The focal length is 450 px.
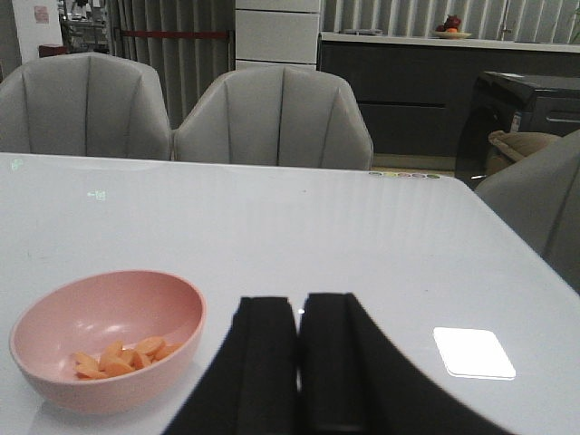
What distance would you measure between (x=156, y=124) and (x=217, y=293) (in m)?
0.72

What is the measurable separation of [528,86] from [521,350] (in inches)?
61.11

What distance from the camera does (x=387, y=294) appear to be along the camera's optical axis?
1.595ft

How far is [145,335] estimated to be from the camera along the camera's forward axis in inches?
15.30

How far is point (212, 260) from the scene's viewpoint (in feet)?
1.76

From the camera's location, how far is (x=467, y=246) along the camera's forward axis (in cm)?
60.2

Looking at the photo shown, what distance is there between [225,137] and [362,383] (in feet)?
3.59

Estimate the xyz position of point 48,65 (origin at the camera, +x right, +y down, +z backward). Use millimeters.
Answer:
(-605, -359, -1142)

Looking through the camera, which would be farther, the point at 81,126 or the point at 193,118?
the point at 81,126

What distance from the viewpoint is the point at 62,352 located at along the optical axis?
0.35 metres

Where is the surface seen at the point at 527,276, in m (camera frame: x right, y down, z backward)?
(0.287, 0.083, -0.538)

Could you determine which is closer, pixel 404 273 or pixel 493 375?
pixel 493 375

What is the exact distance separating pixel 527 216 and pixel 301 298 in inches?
19.99

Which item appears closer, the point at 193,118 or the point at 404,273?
the point at 404,273

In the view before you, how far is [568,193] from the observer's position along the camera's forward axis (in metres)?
0.75

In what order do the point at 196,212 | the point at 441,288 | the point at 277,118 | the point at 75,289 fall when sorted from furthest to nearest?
1. the point at 277,118
2. the point at 196,212
3. the point at 441,288
4. the point at 75,289

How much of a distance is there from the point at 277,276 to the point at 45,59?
1.00 meters

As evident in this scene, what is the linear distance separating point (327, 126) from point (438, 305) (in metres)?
0.72

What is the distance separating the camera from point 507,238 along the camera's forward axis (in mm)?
631

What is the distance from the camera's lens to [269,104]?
1167 millimetres

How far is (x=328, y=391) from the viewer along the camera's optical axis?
0.09 meters

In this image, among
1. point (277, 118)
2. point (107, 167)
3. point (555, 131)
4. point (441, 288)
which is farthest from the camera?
point (555, 131)

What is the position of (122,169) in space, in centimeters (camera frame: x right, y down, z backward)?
(-30.3, -6.9, -82.7)
